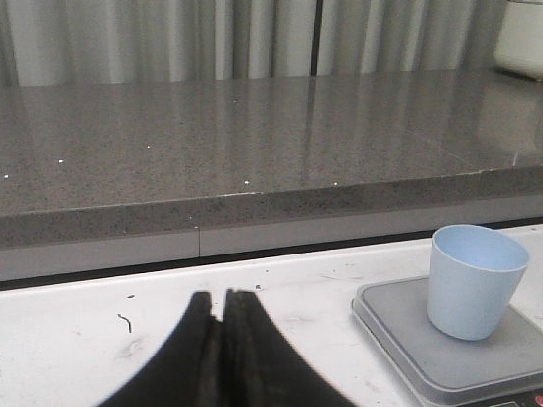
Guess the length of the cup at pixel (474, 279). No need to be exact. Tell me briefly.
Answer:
End to end, the cup at pixel (474, 279) spans about 4 in.
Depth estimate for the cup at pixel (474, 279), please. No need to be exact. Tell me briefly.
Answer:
Seen from the camera, the cup at pixel (474, 279) lies at a depth of 16 in.
